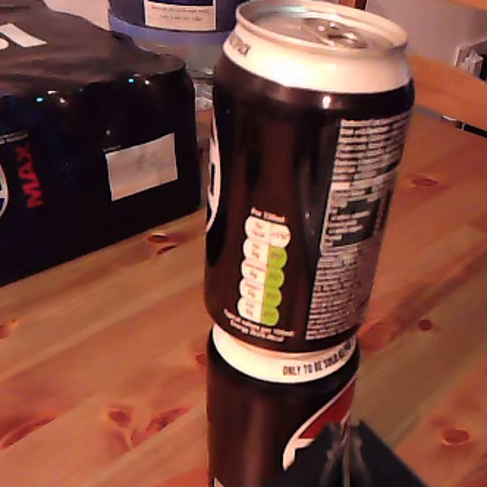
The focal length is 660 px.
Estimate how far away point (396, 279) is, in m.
0.507
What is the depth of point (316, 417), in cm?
26.5
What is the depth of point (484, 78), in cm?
157.6
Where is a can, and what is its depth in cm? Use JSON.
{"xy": [314, 85], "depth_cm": 18.5}
